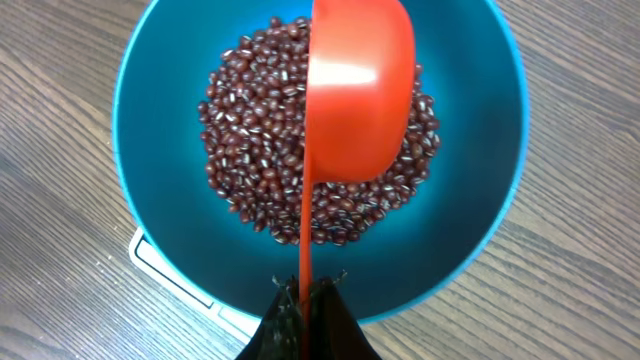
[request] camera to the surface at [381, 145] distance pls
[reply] roughly 4.1 in
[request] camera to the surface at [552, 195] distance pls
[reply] roughly 8.5 in
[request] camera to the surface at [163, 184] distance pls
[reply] roughly 6.0 in
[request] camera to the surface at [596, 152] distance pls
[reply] roughly 8.4 in
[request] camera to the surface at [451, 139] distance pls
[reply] roughly 6.6 in
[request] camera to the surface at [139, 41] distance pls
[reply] roughly 5.4 in
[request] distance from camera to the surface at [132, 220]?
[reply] roughly 9.6 in
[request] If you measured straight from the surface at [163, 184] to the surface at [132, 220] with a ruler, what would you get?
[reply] roughly 4.6 in
